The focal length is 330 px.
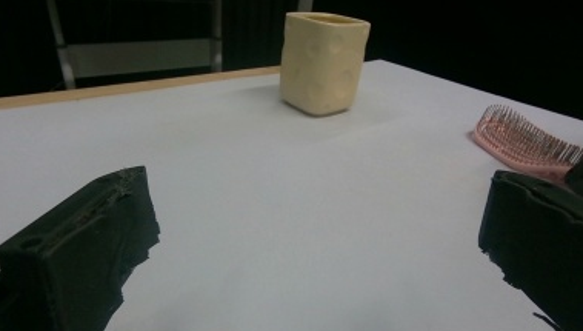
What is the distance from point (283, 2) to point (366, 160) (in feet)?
6.367

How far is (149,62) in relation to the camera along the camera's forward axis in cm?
170.2

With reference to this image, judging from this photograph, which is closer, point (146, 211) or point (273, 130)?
point (146, 211)

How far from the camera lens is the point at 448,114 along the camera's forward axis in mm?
486

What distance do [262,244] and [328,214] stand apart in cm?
6.0

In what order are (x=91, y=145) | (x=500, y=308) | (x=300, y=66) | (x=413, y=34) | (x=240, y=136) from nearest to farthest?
1. (x=500, y=308)
2. (x=91, y=145)
3. (x=240, y=136)
4. (x=300, y=66)
5. (x=413, y=34)

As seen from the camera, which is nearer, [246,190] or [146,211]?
[146,211]

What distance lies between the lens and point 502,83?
986 millimetres

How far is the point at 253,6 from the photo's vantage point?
1.917 metres

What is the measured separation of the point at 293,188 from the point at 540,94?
37.56 inches

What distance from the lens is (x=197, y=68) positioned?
1.933 m

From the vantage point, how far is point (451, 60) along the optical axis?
1093mm

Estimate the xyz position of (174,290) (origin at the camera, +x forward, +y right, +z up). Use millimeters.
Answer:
(178, -63, -68)

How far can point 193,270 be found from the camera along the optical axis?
0.191m

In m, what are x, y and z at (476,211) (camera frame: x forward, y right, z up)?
(0.280, 0.154, -0.039)

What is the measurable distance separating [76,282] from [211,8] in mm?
2019

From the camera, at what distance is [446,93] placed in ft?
1.904

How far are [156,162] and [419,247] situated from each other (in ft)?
0.722

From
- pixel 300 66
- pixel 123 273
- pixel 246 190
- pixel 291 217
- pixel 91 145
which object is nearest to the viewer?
pixel 123 273

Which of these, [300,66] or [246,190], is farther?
[300,66]

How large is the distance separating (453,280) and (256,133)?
230mm

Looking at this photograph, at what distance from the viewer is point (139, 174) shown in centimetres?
8.3

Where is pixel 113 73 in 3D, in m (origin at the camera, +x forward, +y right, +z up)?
(1.619, -0.883, 0.457)
